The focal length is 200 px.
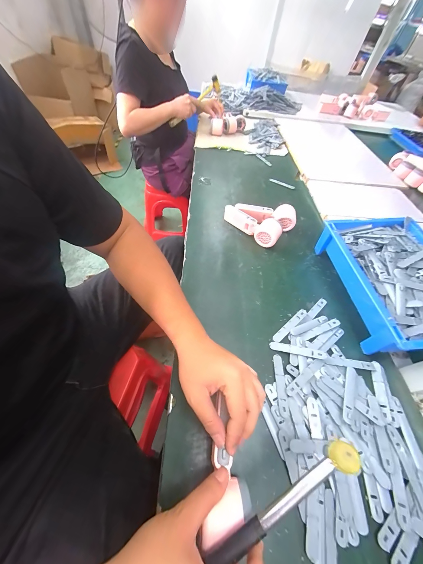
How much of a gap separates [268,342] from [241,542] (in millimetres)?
247

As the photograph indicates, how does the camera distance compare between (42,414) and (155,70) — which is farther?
(155,70)

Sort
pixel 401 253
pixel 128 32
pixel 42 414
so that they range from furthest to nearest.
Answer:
pixel 128 32
pixel 401 253
pixel 42 414

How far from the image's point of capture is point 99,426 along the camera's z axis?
36.7 cm

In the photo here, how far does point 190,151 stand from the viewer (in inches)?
41.13

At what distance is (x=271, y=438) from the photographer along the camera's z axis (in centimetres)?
29.9

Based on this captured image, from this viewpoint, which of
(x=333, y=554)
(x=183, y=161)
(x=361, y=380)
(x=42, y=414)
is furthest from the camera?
(x=183, y=161)

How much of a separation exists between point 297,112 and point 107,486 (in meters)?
1.708

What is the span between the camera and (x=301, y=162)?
49.11 inches

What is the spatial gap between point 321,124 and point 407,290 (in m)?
1.185

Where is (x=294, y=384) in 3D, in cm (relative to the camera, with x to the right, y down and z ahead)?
(13.6, 16.7, 33.3)

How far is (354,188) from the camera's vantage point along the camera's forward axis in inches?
29.35

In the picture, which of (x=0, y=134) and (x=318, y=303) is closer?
(x=0, y=134)

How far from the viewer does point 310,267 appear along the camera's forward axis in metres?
0.511

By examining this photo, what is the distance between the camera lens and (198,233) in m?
0.557

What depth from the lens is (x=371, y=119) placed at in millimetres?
1208

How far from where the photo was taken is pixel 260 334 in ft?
1.292

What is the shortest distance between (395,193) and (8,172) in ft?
3.345

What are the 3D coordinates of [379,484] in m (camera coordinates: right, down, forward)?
(0.226, 0.272, 0.274)

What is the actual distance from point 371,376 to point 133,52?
1.255 meters

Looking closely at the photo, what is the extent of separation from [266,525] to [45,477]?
0.316m

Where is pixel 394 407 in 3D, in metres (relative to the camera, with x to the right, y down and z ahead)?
(0.299, 0.204, 0.332)

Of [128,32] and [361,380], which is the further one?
[128,32]
